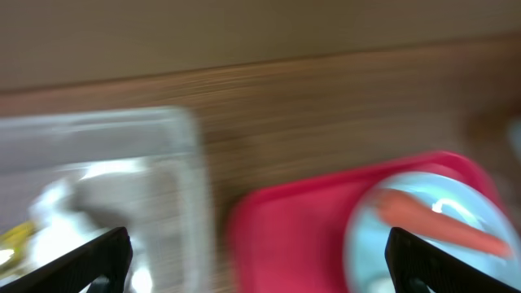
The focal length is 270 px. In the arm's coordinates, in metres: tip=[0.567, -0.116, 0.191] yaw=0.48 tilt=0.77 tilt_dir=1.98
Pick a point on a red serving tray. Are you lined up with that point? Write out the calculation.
Red serving tray: at (290, 218)
Where the gripper would land if lowered straight down: (248, 235)
Offset right in the image ≈ 0.045 m
Offset up in the image ≈ 0.018 m
Image right, in the arm's axes = (cos(yaw), sin(yaw)) = (cos(0.48), sin(0.48)) = (0.887, 0.462)
Image up, in the arm's axes = (-sin(yaw), cos(yaw)) = (-0.462, 0.887)
Move = offset right × image right + offset up × image up = 0.045 × (0.887, 0.462) + 0.018 × (-0.462, 0.887) = (0.032, 0.037) m
New position = tip + move = (0.567, -0.116) + (0.032, 0.037) = (0.599, -0.079) m
Length of the move = √(0.032² + 0.037²) = 0.049 m
Lined up (within 0.02 m)? 0.049 ≥ 0.02, so no
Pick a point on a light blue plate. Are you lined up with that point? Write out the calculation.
Light blue plate: at (445, 194)
Where the gripper would land if lowered straight down: (248, 235)
Offset right in the image ≈ 0.227 m
Offset up in the image ≈ 0.045 m
Image right, in the arm's axes = (cos(yaw), sin(yaw)) = (cos(0.48), sin(0.48)) = (0.887, 0.462)
Image up, in the arm's axes = (-sin(yaw), cos(yaw)) = (-0.462, 0.887)
Move = offset right × image right + offset up × image up = 0.227 × (0.887, 0.462) + 0.045 × (-0.462, 0.887) = (0.181, 0.145) m
New position = tip + move = (0.567, -0.116) + (0.181, 0.145) = (0.748, 0.029) m
Length of the move = √(0.181² + 0.145²) = 0.232 m
Lined up (within 0.02 m)? 0.232 ≥ 0.02, so no
